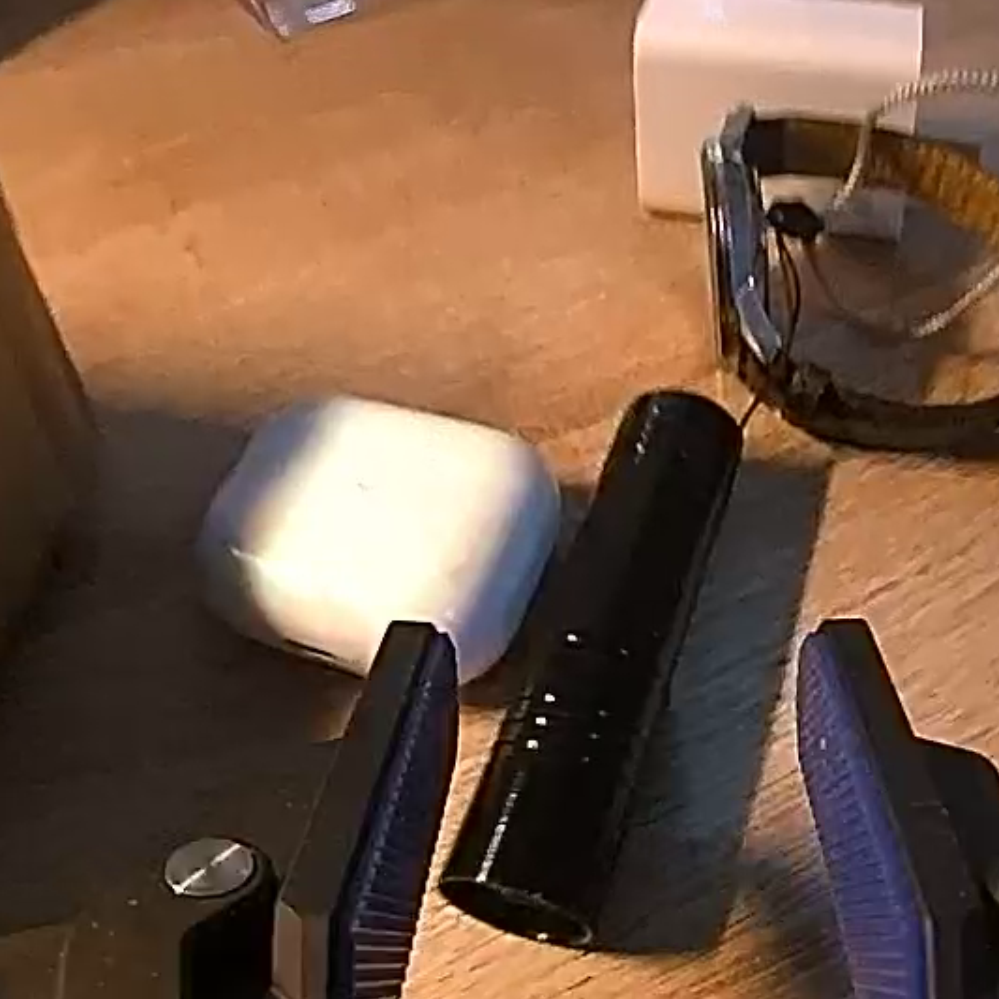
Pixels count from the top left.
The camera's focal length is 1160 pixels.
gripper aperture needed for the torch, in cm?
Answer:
2.1 centimeters
